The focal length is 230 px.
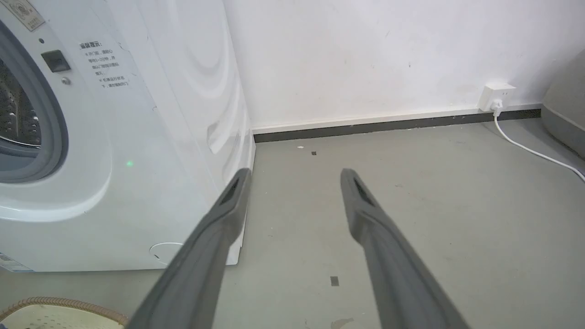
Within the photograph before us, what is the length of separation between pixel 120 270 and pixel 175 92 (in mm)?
483

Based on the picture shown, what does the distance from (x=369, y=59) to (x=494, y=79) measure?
1.543 feet

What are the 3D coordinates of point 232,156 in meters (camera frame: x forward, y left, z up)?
(0.552, 0.142, 0.014)

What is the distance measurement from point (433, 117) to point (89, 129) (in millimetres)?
973

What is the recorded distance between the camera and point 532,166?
67.2cm

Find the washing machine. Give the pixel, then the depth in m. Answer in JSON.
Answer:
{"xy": [151, 136], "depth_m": 0.279}

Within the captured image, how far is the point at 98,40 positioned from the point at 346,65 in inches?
26.16

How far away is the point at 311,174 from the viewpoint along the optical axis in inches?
29.42

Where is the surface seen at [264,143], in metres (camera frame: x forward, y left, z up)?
(0.900, 0.105, 0.076)

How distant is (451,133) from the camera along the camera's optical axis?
831mm

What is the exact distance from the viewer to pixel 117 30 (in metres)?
0.204

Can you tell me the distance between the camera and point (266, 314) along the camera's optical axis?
458 millimetres

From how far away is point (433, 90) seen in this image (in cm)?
78.5

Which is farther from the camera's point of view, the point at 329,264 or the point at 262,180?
the point at 262,180

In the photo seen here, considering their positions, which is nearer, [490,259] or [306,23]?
[490,259]

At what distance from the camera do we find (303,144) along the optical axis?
87.0 centimetres

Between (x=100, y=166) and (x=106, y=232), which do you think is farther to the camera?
(x=106, y=232)

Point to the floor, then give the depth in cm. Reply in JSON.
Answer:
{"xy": [434, 205], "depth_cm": 61.1}

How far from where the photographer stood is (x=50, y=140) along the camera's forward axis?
11.72 inches
